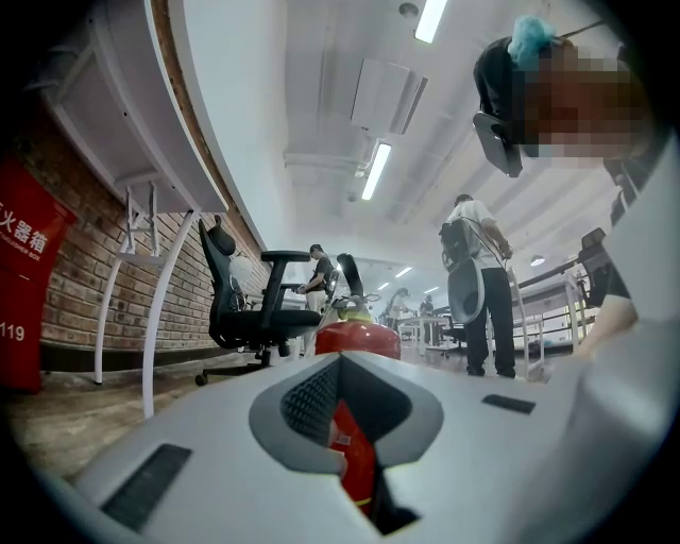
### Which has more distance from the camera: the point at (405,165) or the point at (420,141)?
That would be the point at (405,165).

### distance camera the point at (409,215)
I'd say 3.62 metres.

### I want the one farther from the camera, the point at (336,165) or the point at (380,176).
It would be the point at (380,176).

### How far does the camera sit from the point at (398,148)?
The depth is 2.19 metres.

